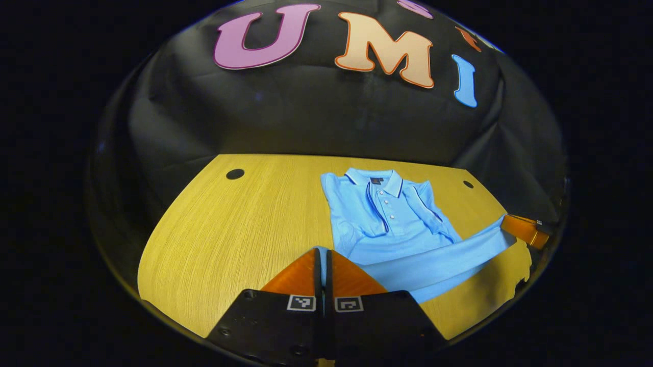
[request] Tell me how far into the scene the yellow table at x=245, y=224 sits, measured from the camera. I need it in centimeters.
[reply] The camera is 26.0 centimeters from the yellow table at x=245, y=224.
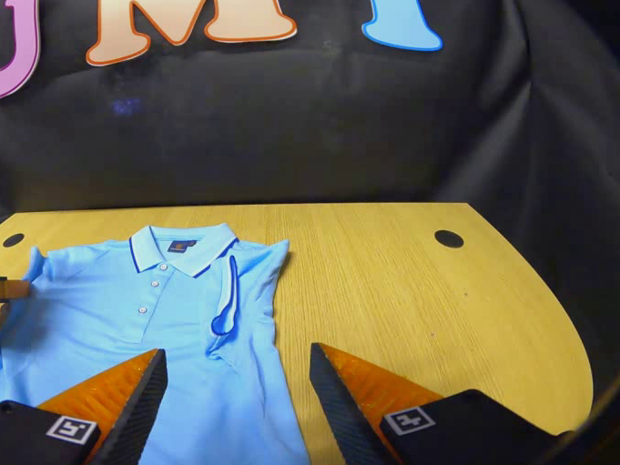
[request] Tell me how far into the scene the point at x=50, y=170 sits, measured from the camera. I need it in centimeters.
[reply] The camera is 39.2 centimeters from the point at x=50, y=170.
